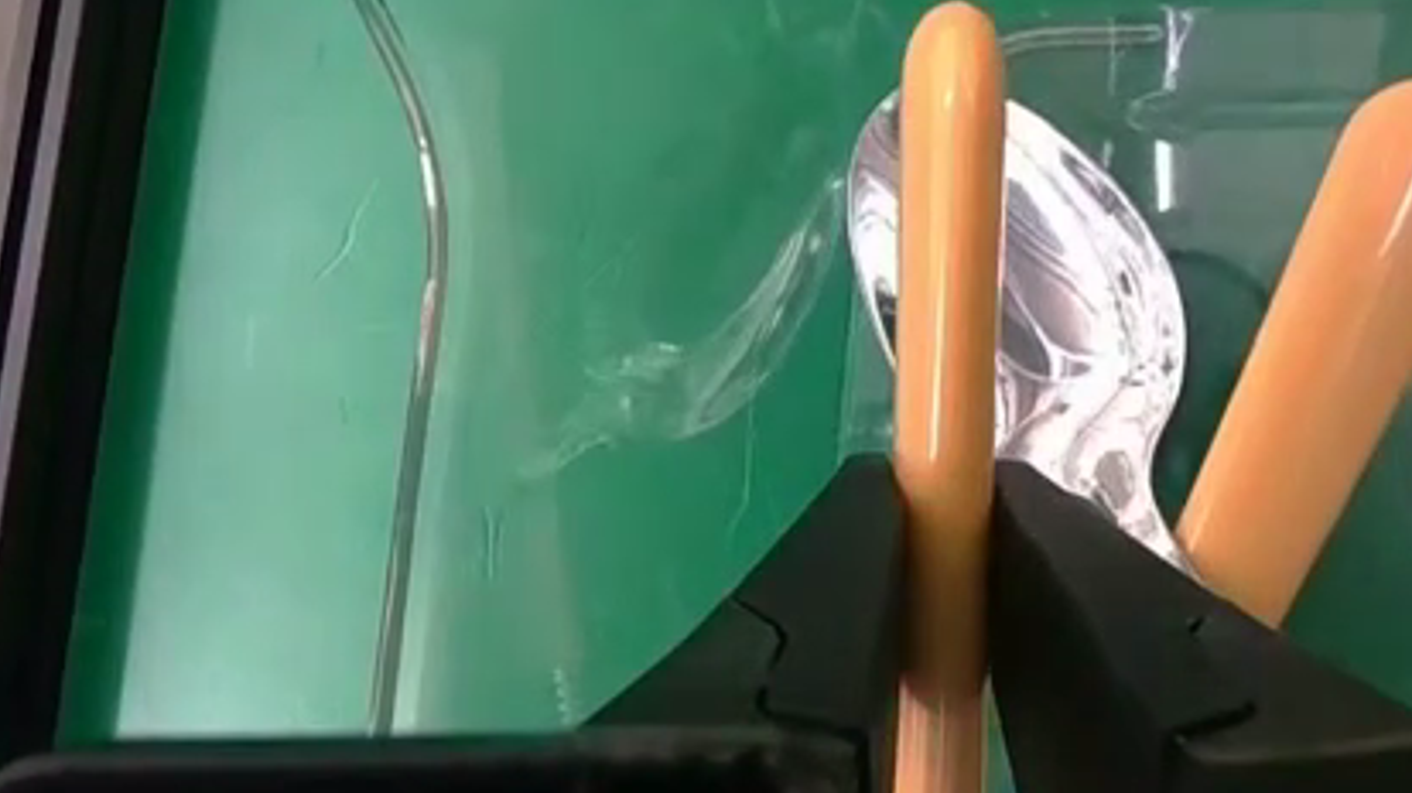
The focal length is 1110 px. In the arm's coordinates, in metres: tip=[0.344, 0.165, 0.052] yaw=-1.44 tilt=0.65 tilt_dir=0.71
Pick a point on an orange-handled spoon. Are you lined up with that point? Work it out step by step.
Orange-handled spoon: at (955, 66)
Going straight down, the gripper lands at: (1057, 506)
Gap right in the picture: about 0.008 m, ignoring height (the point only appears left of the landing spot because of the viewpoint)
Gap up in the picture: about 0.037 m
Picture right, in the arm's axes = (cos(yaw), sin(yaw)) = (cos(-1.44), sin(-1.44)) = (0.130, -0.991)
Picture up, in the arm's axes = (-sin(yaw), cos(yaw)) = (0.991, 0.130)
Move = gap right * picture right + gap up * picture up = 0.008 * (0.130, -0.991) + 0.037 * (0.991, 0.130) = (0.038, -0.003) m
Goal = tip + move = (0.344, 0.165) + (0.038, -0.003) = (0.382, 0.162) m
Length of the move = sqrt(0.038^2 + (-0.003)^2) = 0.038 m
Lined up (within 0.02 m)? 0.038 >= 0.02, so no
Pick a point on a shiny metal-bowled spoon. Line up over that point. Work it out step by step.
Shiny metal-bowled spoon: at (1092, 329)
Going straight down, the gripper lands at: (1057, 506)
Gap right in the picture: about 0.010 m
Gap up in the picture: about 0.022 m
Picture right, in the arm's axes = (cos(yaw), sin(yaw)) = (cos(-1.44), sin(-1.44)) = (0.130, -0.991)
Picture up, in the arm's axes = (-sin(yaw), cos(yaw)) = (0.991, 0.130)
Move = gap right * picture right + gap up * picture up = 0.010 * (0.130, -0.991) + 0.022 * (0.991, 0.130) = (0.023, -0.007) m
Goal = tip + move = (0.344, 0.165) + (0.023, -0.007) = (0.367, 0.158) m
Length of the move = sqrt(0.023^2 + (-0.007)^2) = 0.024 m
Already lined up (within 0.02 m)? 0.024 >= 0.02, so no
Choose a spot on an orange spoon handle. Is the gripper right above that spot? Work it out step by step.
Orange spoon handle: at (1403, 213)
Going straight down, the gripper lands at: (1057, 506)
Gap right in the picture: about 0.047 m
Gap up in the picture: about 0.034 m
Picture right, in the arm's axes = (cos(yaw), sin(yaw)) = (cos(-1.44), sin(-1.44)) = (0.130, -0.991)
Picture up, in the arm's axes = (-sin(yaw), cos(yaw)) = (0.991, 0.130)
Move = gap right * picture right + gap up * picture up = 0.047 * (0.130, -0.991) + 0.034 * (0.991, 0.130) = (0.040, -0.042) m
Goal = tip + move = (0.344, 0.165) + (0.040, -0.042) = (0.384, 0.123) m
Length of the move = sqrt(0.040^2 + (-0.042)^2) = 0.058 m
Lined up (within 0.02 m)? 0.058 >= 0.02, so no
